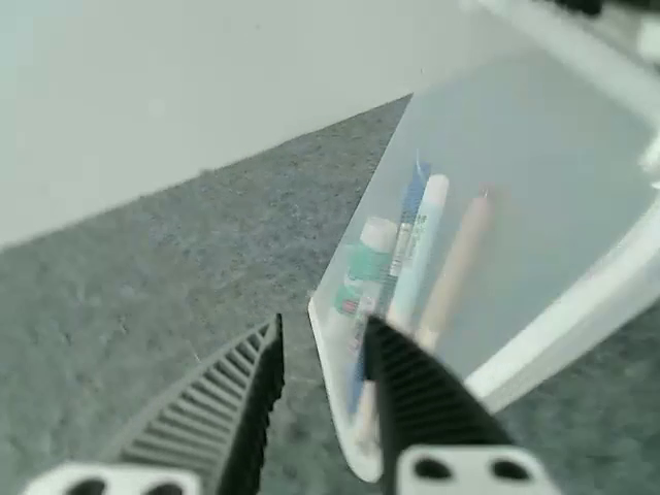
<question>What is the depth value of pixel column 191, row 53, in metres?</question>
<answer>Around 0.44 m</answer>
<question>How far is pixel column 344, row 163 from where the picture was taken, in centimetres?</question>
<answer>Around 49 cm</answer>
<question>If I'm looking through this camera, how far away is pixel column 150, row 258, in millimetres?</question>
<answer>Around 392 mm</answer>
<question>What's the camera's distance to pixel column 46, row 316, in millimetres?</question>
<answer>Around 349 mm</answer>
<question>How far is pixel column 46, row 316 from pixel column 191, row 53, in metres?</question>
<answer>Around 0.26 m</answer>
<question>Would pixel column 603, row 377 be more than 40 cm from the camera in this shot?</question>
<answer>No</answer>
